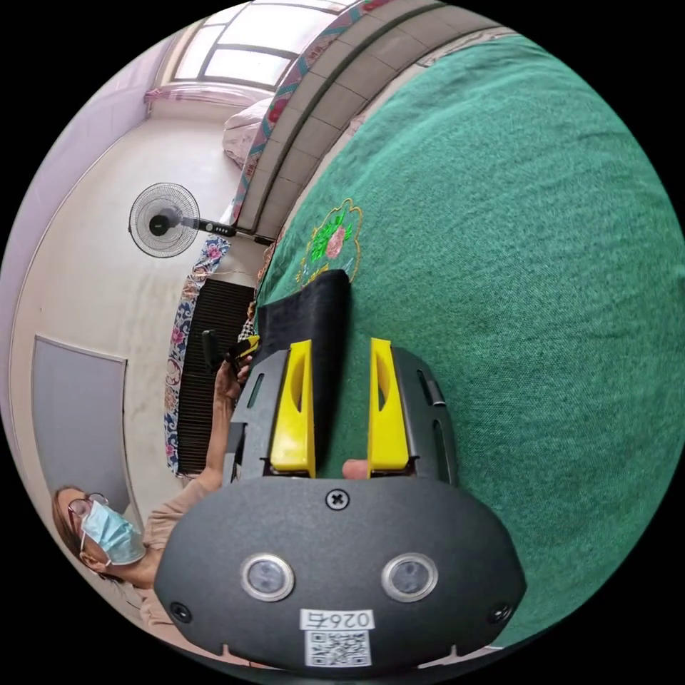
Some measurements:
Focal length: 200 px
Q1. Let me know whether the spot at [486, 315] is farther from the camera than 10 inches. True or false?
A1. false

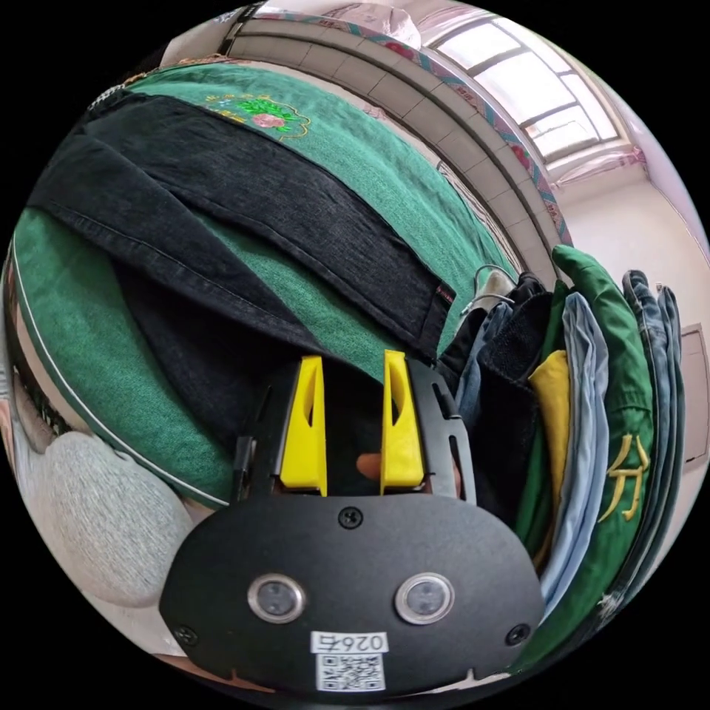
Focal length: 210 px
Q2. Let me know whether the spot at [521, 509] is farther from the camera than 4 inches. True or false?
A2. true

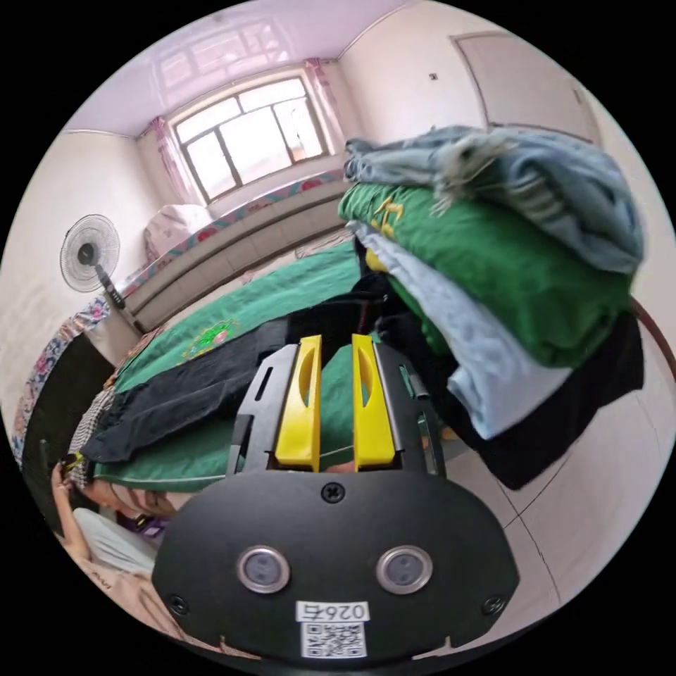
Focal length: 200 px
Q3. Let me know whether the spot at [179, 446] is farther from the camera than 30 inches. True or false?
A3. false

